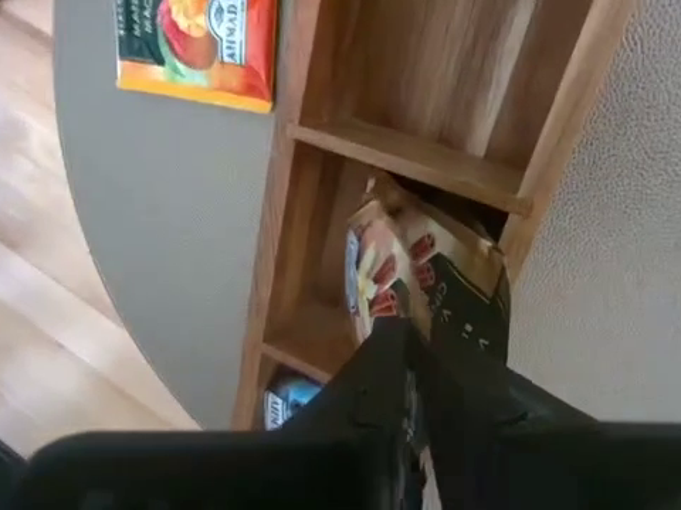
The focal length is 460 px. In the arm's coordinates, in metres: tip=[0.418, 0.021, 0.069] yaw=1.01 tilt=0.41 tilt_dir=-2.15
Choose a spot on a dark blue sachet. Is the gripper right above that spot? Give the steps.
Dark blue sachet: at (291, 395)
Spot straight below the gripper: (476, 246)
Error right in the picture ≈ -0.056 m
Error up in the picture ≈ -0.053 m
Picture right, in the arm's axes = (cos(yaw), sin(yaw)) = (cos(1.01), sin(1.01)) = (0.532, 0.847)
Picture up, in the arm's axes = (-sin(yaw), cos(yaw)) = (-0.847, 0.532)
Move = error right × picture right + error up × picture up = -0.056 × (0.532, 0.847) + (-0.053) × (-0.847, 0.532) = (0.015, -0.076) m
Target = tip + move = (0.418, 0.021) + (0.015, -0.076) = (0.433, -0.055) m
Length of the move = √(0.015² + (-0.076)²) = 0.077 m
Lined up (within 0.02 m)? 0.077 ≥ 0.02, so no
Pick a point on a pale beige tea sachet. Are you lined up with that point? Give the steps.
Pale beige tea sachet: at (392, 261)
Spot straight below the gripper: (476, 246)
Error right in the picture ≈ -0.012 m
Error up in the picture ≈ 0.012 m, after correcting for the viewing angle (in raw pixels, the point is below the landing spot)
Picture right, in the arm's axes = (cos(yaw), sin(yaw)) = (cos(1.01), sin(1.01)) = (0.532, 0.847)
Picture up, in the arm's axes = (-sin(yaw), cos(yaw)) = (-0.847, 0.532)
Move = error right × picture right + error up × picture up = -0.012 × (0.532, 0.847) + 0.012 × (-0.847, 0.532) = (-0.017, -0.004) m
Target = tip + move = (0.418, 0.021) + (-0.017, -0.004) = (0.401, 0.017) m
Length of the move = √((-0.017)² + (-0.004)²) = 0.017 m
Lined up (within 0.02 m)? 0.017 < 0.02, so yes
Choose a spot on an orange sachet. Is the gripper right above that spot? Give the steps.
Orange sachet: at (196, 50)
Spot straight below the gripper: (476, 246)
Error right in the picture ≈ -0.115 m
Error up in the picture ≈ 0.071 m
Picture right, in the arm's axes = (cos(yaw), sin(yaw)) = (cos(1.01), sin(1.01)) = (0.532, 0.847)
Picture up, in the arm's axes = (-sin(yaw), cos(yaw)) = (-0.847, 0.532)
Move = error right × picture right + error up × picture up = -0.115 × (0.532, 0.847) + 0.071 × (-0.847, 0.532) = (-0.121, -0.060) m
Target = tip + move = (0.418, 0.021) + (-0.121, -0.060) = (0.297, -0.039) m
Length of the move = √((-0.121)² + (-0.060)²) = 0.135 m
Lined up (within 0.02 m)? 0.135 ≥ 0.02, so no
